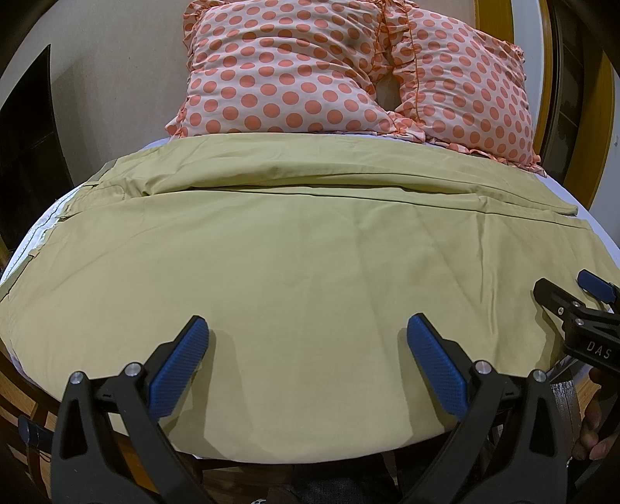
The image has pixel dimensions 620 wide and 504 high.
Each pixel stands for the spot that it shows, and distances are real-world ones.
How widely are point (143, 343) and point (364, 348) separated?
119 mm

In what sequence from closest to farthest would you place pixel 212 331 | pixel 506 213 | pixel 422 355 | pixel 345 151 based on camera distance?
pixel 422 355 → pixel 212 331 → pixel 506 213 → pixel 345 151

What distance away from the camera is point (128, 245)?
159 mm

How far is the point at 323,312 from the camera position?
0.401ft

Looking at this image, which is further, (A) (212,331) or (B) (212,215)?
(B) (212,215)

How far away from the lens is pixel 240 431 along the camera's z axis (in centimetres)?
7.5

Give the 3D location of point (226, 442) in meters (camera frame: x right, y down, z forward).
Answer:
(-0.034, 0.078, 0.071)

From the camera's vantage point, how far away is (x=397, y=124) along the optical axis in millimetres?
416

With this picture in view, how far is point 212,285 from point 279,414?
84mm

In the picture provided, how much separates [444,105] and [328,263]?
0.454m

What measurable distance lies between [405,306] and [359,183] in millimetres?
140

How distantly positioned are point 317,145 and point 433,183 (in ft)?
0.544

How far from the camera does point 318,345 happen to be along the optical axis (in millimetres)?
108

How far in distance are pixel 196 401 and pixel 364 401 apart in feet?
0.247

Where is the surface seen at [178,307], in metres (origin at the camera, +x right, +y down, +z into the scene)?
(-0.077, 0.031, 0.121)

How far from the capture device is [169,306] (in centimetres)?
12.2

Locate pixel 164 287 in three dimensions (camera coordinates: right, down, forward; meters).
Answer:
(-0.093, 0.021, 0.132)

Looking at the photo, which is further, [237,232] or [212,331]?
[237,232]

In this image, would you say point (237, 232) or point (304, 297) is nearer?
point (304, 297)

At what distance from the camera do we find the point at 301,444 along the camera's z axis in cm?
7.3

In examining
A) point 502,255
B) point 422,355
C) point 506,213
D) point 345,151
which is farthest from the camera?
point 345,151

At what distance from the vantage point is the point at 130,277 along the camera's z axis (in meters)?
0.136

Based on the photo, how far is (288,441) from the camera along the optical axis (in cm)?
7.3
